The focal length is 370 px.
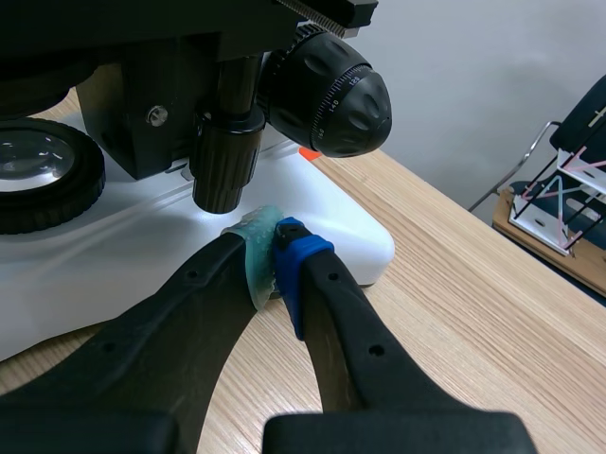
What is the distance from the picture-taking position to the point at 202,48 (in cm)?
11.2

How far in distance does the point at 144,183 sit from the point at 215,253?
0.356 ft

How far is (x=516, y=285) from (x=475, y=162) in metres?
0.997

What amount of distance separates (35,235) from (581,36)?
121.1 cm

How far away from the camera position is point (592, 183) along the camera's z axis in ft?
2.750

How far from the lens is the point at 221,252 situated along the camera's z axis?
0.100 meters

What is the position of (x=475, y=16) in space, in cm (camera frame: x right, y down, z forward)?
(43.8, -54.9, 96.1)

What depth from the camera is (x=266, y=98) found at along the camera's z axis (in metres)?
0.174

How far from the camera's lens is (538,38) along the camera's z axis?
953 mm

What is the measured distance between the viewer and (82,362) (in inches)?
2.43

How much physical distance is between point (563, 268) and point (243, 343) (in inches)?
37.10

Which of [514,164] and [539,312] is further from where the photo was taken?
[514,164]

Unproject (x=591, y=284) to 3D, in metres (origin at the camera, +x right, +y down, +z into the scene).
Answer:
(0.675, 0.142, 0.873)

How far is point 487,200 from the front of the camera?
4.133 ft

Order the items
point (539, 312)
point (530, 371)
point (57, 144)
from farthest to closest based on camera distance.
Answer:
point (539, 312) → point (530, 371) → point (57, 144)

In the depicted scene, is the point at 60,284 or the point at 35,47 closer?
the point at 35,47

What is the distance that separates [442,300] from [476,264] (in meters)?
0.067

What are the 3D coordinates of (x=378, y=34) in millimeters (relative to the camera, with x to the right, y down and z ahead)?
(202, -557, 1073)

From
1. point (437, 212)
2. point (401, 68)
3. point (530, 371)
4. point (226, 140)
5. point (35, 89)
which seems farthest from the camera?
point (401, 68)

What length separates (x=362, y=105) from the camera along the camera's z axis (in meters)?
0.165

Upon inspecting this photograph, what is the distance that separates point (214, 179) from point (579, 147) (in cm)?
100.2

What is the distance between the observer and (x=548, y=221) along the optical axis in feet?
3.153

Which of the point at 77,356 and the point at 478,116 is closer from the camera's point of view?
the point at 77,356
